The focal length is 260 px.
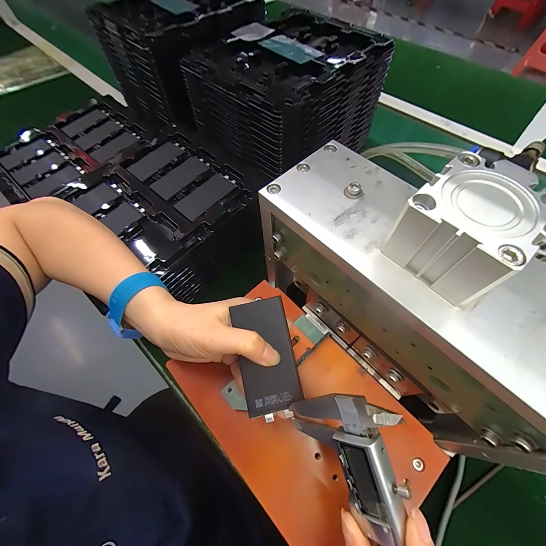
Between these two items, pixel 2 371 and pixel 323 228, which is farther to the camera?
pixel 2 371

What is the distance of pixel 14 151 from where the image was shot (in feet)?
1.613

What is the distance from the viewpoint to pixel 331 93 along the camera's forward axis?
370 mm

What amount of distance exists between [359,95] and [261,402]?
47.6 centimetres

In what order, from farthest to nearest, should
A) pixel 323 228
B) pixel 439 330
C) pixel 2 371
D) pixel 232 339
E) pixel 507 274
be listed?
pixel 2 371 > pixel 232 339 > pixel 323 228 > pixel 439 330 > pixel 507 274

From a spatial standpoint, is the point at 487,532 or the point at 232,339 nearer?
the point at 232,339

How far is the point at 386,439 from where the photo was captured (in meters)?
0.223

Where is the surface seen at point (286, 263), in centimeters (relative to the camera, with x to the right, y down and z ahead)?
(1.2, -0.9, 24.0)

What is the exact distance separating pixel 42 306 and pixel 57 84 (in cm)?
73.1

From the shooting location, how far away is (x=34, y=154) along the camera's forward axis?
48.6cm

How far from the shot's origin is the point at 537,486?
0.953 ft

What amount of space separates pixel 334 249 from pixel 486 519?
351mm

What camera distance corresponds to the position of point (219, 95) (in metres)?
0.388

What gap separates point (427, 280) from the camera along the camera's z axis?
143mm

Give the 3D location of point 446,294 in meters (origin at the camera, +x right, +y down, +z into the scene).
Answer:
(0.092, 0.011, 0.139)

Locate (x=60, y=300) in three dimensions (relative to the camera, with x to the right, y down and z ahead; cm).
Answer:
(-35.8, 4.7, 44.0)

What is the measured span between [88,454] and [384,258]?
0.847ft

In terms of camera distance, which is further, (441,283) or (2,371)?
(2,371)

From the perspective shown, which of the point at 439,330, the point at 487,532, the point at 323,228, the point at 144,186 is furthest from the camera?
the point at 144,186

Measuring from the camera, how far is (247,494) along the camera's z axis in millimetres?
394

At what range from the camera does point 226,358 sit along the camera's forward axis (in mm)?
242

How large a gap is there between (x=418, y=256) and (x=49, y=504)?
27.6 cm

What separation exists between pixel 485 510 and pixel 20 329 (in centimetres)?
50.7
